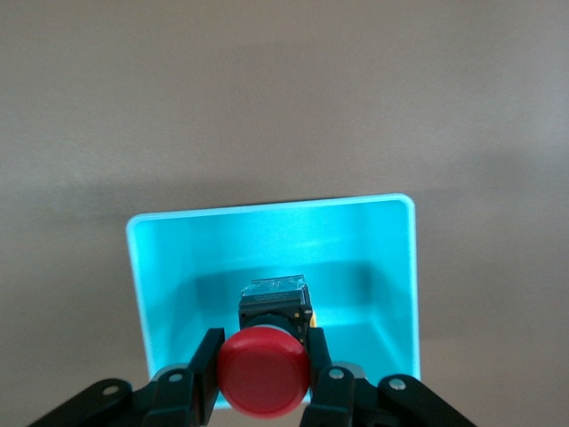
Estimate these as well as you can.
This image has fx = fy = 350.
> How far is point column 376, row 277 from point column 167, row 148 (inches)?
About 7 inches apart.
> What's the as-the-crow-flies distance from the cyan bin seen at column 138, row 266 to the red button seen at column 265, row 372 (inches)?
roughly 4 inches
> What's the distance from my viewpoint to point column 35, row 180 (inches)?
Looks like 10 inches.
> Is it the case that the cyan bin seen at column 138, row 266 is closer to the camera than the red button seen at column 265, row 372?
no
> Along the viewing direction, how far away is point column 184, row 178 (inches)?
Somewhere near 10 inches.
> depth from camera for point column 127, row 34
Give it in inches.
Point column 127, row 34 sits about 9 inches away.
> how far is it point column 184, row 178 to point column 35, row 180
Give it in inches.
Looks like 4 inches.
